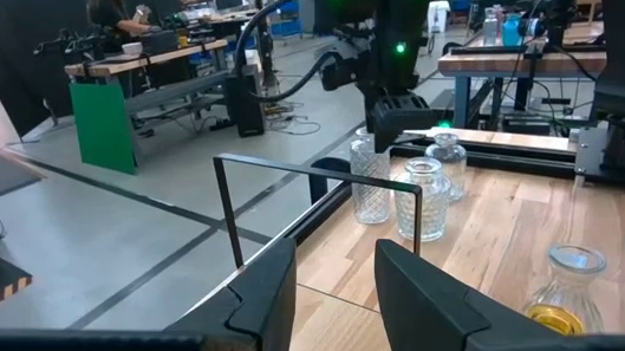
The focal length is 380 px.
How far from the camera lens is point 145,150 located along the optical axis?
3.550m

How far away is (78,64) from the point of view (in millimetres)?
3030

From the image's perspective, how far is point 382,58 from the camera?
398mm

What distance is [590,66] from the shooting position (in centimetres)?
132.9

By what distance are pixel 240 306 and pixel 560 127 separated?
2.679 meters

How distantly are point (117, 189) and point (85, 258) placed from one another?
2.907 feet

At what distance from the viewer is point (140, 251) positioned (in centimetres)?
207.8

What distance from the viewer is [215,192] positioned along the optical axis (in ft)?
8.660

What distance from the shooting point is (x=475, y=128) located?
6.724ft

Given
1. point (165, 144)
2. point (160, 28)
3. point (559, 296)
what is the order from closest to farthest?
1. point (559, 296)
2. point (160, 28)
3. point (165, 144)

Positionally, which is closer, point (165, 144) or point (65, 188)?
point (65, 188)

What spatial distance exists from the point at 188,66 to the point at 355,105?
175.0 cm

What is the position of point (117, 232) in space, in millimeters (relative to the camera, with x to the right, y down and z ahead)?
(-1189, 347, 2292)

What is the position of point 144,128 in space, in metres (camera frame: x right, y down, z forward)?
(-1.685, -0.472, 3.823)

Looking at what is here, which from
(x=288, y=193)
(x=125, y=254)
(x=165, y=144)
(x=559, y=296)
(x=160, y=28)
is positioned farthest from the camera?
(x=165, y=144)

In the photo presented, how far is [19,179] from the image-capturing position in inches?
127.60

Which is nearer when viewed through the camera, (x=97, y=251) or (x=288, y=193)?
(x=97, y=251)

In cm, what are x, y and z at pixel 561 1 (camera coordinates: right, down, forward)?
(87.3, -60.7, 136.7)

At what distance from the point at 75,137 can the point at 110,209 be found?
2.189 metres

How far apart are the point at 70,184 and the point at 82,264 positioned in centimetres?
129.2

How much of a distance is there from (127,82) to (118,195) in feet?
3.643

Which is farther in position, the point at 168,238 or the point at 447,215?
the point at 168,238

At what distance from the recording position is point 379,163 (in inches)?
20.70
